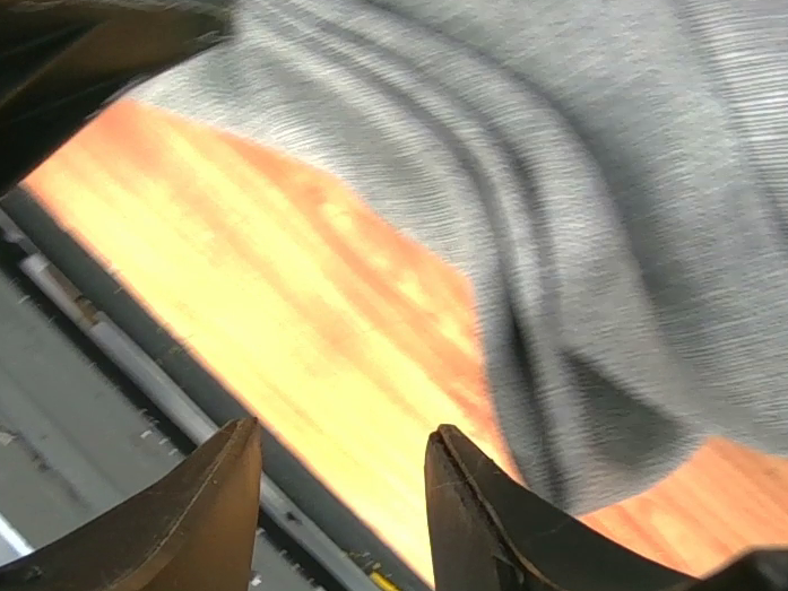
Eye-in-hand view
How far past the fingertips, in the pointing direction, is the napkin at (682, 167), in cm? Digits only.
4.0

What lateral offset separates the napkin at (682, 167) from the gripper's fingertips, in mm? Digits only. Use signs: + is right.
69

